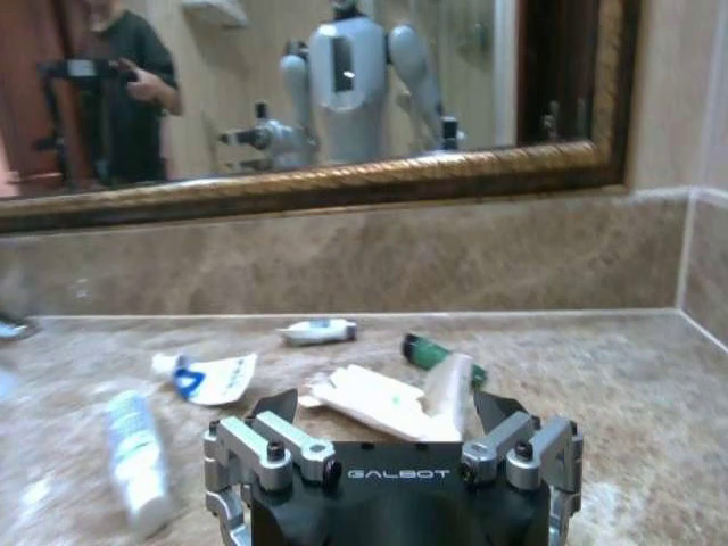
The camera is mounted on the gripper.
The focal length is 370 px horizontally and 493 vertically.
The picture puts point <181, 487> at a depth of 32.7 cm.
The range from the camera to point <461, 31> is 288.1 cm.
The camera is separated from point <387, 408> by 35.3 cm.
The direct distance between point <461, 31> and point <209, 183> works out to 283.8 cm.
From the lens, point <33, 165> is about 221.1 cm away.
